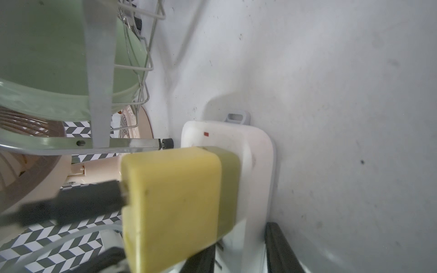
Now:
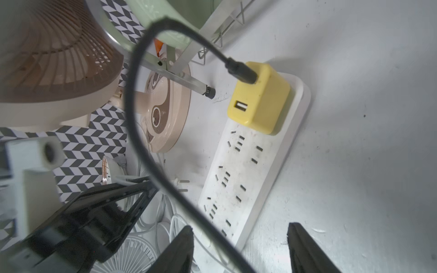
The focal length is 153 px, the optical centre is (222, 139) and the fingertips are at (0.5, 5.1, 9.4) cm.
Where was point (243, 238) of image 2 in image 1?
out of view
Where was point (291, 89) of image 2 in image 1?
[230, 156]
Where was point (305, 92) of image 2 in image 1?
[257, 147]
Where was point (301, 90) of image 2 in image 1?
[247, 149]
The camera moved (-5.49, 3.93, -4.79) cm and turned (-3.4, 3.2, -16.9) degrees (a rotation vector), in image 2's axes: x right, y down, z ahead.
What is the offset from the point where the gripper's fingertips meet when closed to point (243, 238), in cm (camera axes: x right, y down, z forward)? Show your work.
Match in image 1: out of view, so can't triangulate
Estimated depth ≈ 15.6 cm
Right of the camera ≈ 2.1 cm
Down from the camera ≈ 9.4 cm
Offset = (right, down, depth) - fingertips = (2.1, 9.4, 15.6) - (0.5, 5.1, 9.4) = (1.6, 4.3, 6.2) cm
Between the fingers? no
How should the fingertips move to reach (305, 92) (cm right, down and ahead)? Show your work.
Match in image 1: (257, 147)
Lens distortion: small
Corrected for the turn = (257, 147) rotated by (3.4, -3.2, 16.9) degrees = (246, 146)
Parallax in x = 246 - 305 = -59 px
Pixels from centre = 246 - 222 = 24 px
Depth = (focal length × move right - pixels from centre × move ahead) / parallax = (153 × (-5.49) - 24 × (-4.79)) / (-59) = (-839.97 - (-114.96)) / (-59) = -725.01 / (-59) = 12.3 cm
Right of the camera ≈ 6.6 cm
Down from the camera ≈ -3.5 cm
Offset = (right, down, depth) - fingertips = (6.6, -3.5, 12.3) - (0.5, 5.1, 9.4) = (6.1, -8.6, 2.9) cm
Between the fingers? no
